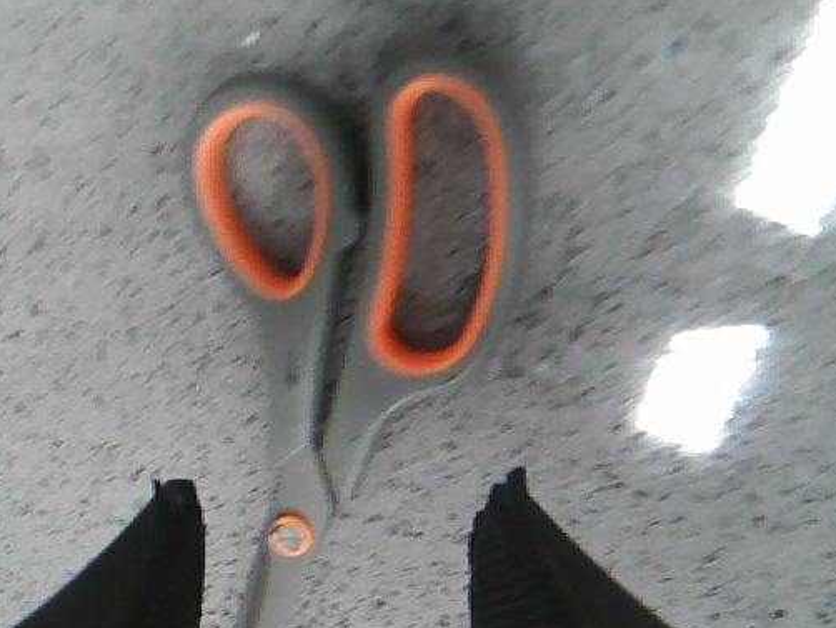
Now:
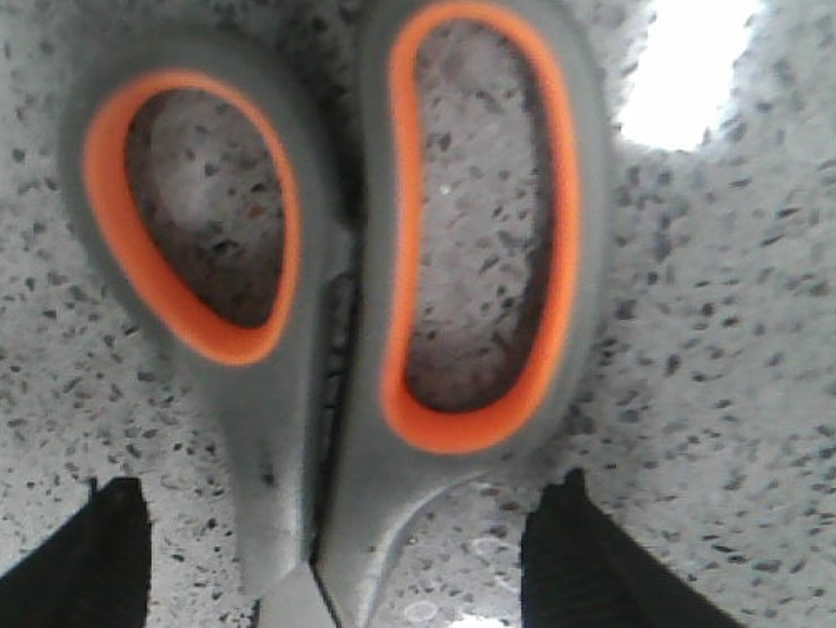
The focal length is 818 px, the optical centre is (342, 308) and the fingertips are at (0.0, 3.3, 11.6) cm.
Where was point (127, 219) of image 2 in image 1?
[221, 194]
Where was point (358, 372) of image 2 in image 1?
[358, 312]
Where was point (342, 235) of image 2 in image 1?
[354, 218]
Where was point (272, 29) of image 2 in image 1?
[326, 84]
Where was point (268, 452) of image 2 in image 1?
[293, 360]
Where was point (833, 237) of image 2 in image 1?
[684, 256]
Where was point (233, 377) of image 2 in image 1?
[274, 307]
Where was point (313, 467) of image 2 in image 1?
[324, 378]
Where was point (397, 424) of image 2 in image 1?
[379, 350]
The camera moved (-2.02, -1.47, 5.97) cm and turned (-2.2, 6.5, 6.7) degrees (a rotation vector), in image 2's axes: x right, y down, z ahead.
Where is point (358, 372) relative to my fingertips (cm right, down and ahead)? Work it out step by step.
Match in image 1: (358, 312)
Lens distortion: small
Corrected for the turn = (358, 312) rotated by (2.2, -6.5, -6.7) degrees = (264, 284)
Disparity in x = 264 - 358 = -94 px
Pixels from centre = 264 - 342 = -78 px
Depth = (focal length × move right - pixels from centre × move ahead) / disparity = (818 × (-2.02) - (-78) × 5.97) / (-94) = (-1652.36 - (-465.66)) / (-94) = -1186.7 / (-94) = 12.6 cm
Right of the camera = (x - centre x) × depth / focal length = (358 - 342) × 12.6 / 818 = 0.2 cm
Down from the camera = (y - centre y) × depth / focal length = (372 - 308) × 12.6 / 818 = 1.0 cm
From the fingertips = (right, down, depth) - fingertips = (0.2, 1.0, 12.6) - (0.0, 3.3, 11.6) = (0.2, -2.3, 1.0) cm
Would the fingertips close on that exact spot? no
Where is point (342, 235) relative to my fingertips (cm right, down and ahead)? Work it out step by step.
Match in image 1: (354, 218)
Lens distortion: small
Corrected for the turn = (354, 218) rotated by (2.2, -6.5, -6.7) degrees = (248, 190)
Disparity in x = 248 - 342 = -94 px
Pixels from centre = 248 - 342 = -94 px
Depth = (focal length × move right - pixels from centre × move ahead) / disparity = (818 × (-2.02) - (-94) × 5.97) / (-94) = (-1652.36 - (-561.18)) / (-94) = -1091.18 / (-94) = 11.6 cm
Right of the camera = (x - centre x) × depth / focal length = (342 - 342) × 11.6 / 818 = 0.0 cm
Down from the camera = (y - centre y) × depth / focal length = (235 - 308) × 11.6 / 818 = -1.0 cm
From the fingertips = (right, down, depth) - fingertips = (0.0, -1.0, 11.6) - (0.0, 3.3, 11.6) = (0.0, -4.3, 0.0) cm
Would the fingertips close on that exact spot? no
